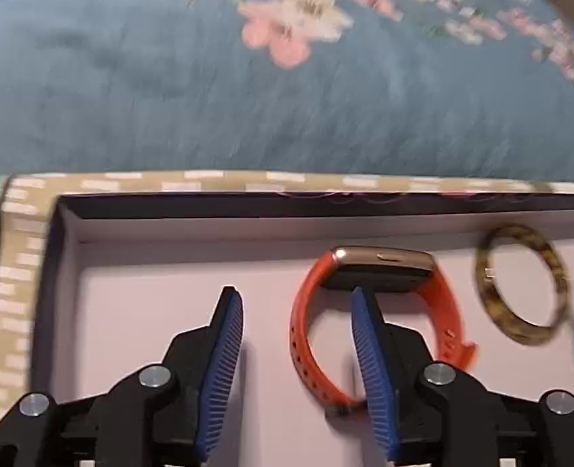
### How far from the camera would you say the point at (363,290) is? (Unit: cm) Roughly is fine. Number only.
12

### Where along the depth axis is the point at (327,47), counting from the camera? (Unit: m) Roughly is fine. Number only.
0.35

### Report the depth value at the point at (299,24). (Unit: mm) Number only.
353

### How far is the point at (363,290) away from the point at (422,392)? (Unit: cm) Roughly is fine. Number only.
4

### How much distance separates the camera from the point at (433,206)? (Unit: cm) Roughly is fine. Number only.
16

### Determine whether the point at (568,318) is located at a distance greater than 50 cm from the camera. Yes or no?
no

